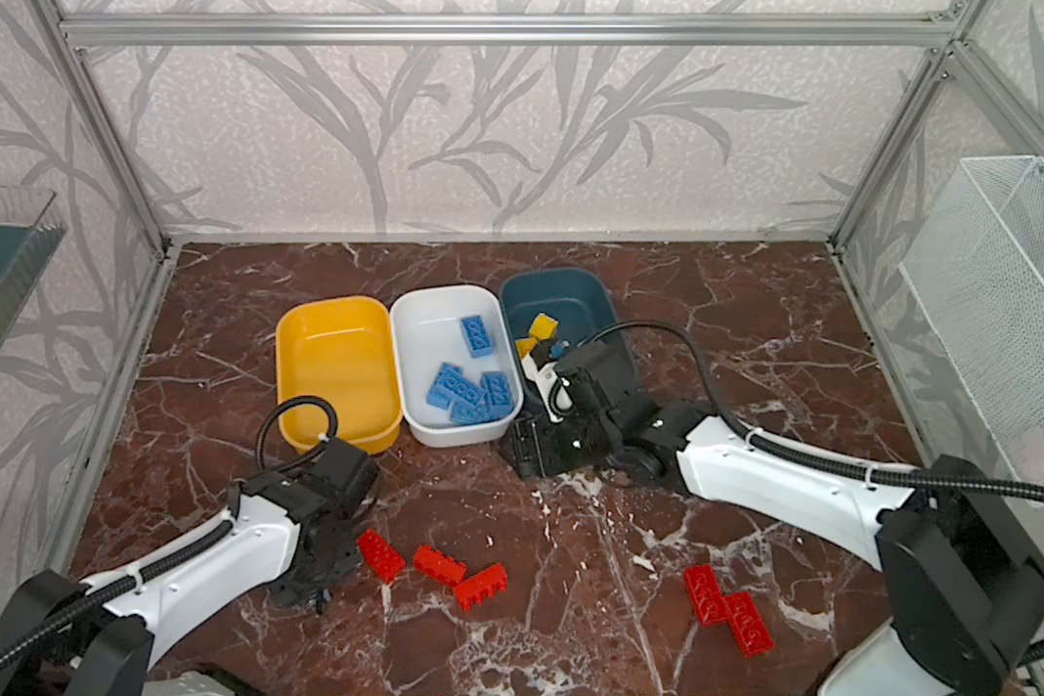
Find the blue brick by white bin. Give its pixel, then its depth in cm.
(497, 386), 100.9 cm
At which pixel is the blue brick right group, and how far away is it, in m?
(476, 332), 1.074 m
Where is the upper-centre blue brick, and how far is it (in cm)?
(461, 413), 100.4 cm
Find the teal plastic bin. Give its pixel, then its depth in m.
(582, 301), 1.125 m
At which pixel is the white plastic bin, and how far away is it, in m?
(428, 332), 1.094 m
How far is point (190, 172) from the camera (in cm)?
116.3
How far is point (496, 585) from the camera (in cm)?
84.5
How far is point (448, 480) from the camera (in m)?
0.954
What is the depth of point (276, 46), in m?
1.004
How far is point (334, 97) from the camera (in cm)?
106.2
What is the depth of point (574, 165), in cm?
117.0
